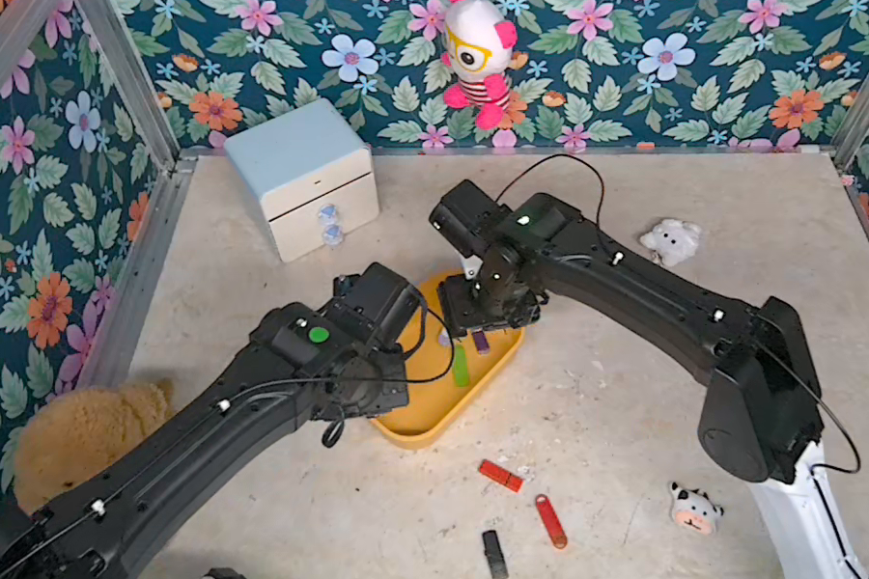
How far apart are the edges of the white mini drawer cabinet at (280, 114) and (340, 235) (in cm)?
20.0
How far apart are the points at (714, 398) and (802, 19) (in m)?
0.749
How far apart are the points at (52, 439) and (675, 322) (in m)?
0.607
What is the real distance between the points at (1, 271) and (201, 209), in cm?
33.8
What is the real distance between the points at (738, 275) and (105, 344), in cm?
95.4
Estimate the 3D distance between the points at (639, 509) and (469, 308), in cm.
32.6
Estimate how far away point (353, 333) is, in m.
0.615
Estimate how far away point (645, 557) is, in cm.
82.3
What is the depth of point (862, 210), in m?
1.211
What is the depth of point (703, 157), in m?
1.249
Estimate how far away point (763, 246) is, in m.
1.110
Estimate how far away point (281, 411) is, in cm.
51.4
